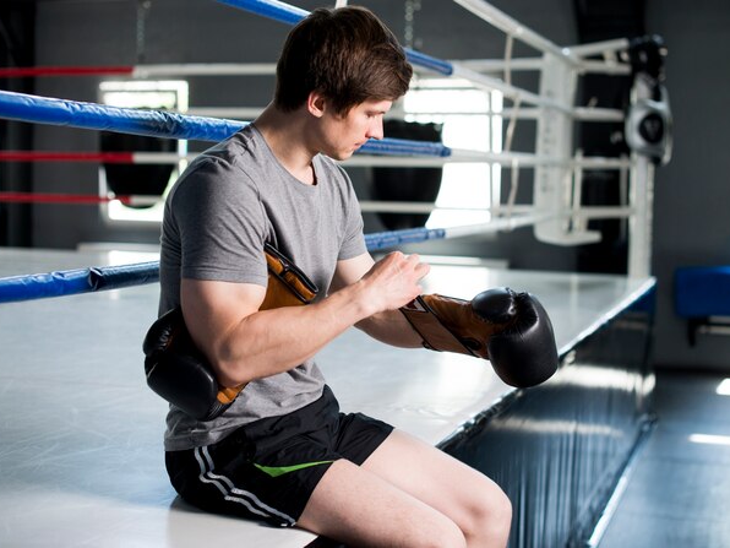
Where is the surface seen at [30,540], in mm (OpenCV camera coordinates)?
(-343, 272, 1050)

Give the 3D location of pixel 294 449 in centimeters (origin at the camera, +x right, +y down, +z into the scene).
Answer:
(-8, 20, 115)

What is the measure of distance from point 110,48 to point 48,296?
256 inches

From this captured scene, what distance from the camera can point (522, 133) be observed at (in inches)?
250

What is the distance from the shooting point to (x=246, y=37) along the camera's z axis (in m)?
6.99

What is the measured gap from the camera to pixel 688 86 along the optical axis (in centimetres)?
598

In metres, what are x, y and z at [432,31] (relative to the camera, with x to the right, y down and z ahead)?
(0.43, -1.55, 6.54)

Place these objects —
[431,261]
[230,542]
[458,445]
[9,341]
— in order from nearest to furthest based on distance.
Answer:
[230,542]
[458,445]
[9,341]
[431,261]

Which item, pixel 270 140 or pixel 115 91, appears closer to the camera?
pixel 270 140

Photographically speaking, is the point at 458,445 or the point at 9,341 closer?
the point at 458,445

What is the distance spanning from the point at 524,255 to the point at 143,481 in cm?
536

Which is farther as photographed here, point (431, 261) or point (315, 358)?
point (431, 261)

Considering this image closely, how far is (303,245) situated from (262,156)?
4.6 inches

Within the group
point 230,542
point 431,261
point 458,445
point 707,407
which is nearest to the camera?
point 230,542

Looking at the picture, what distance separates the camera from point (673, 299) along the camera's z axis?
20.1ft

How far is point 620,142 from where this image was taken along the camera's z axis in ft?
15.8

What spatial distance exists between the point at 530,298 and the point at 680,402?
3636 millimetres

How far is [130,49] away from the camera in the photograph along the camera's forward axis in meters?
7.38

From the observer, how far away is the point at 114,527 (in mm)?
1092

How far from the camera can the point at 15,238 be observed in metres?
7.59

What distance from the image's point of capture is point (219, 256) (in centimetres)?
105

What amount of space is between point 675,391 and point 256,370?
4390 mm

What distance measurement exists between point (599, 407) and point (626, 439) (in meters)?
0.58
